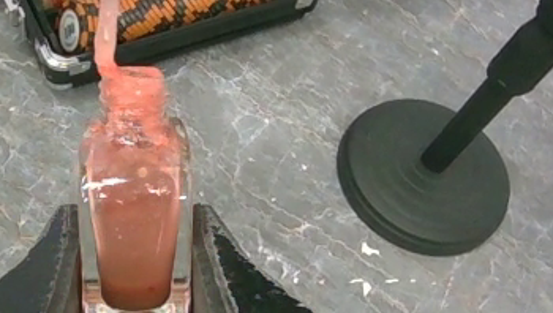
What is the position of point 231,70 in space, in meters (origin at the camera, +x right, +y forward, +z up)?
(-0.033, 0.481, 0.061)

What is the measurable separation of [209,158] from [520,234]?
204mm

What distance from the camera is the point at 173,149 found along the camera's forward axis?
0.12 m

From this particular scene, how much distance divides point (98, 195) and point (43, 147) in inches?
12.65

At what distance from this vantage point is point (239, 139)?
0.45 metres

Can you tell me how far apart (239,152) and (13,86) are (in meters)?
0.16

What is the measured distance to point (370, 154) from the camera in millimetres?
453

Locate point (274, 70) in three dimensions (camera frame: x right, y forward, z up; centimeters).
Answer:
(-0.4, 49.1, 6.1)

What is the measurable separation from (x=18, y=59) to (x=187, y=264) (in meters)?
0.37

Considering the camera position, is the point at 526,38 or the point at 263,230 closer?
the point at 526,38

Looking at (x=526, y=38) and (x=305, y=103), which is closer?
(x=526, y=38)

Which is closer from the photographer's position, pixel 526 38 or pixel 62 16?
pixel 526 38

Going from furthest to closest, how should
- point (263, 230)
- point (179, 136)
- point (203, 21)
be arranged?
point (203, 21) → point (263, 230) → point (179, 136)

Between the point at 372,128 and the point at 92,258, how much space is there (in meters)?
0.36

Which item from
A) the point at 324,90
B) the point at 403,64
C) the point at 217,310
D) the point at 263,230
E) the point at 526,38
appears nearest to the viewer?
the point at 217,310

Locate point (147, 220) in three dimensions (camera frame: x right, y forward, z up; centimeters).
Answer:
(-2.2, 11.5, -1.1)

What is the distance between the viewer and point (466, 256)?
0.45 metres

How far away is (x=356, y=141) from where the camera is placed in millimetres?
457

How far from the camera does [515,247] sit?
463mm

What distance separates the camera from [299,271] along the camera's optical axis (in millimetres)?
416

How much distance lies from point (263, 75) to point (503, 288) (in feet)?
0.67

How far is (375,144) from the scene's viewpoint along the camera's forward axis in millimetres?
458

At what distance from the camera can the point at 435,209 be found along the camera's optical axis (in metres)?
0.44
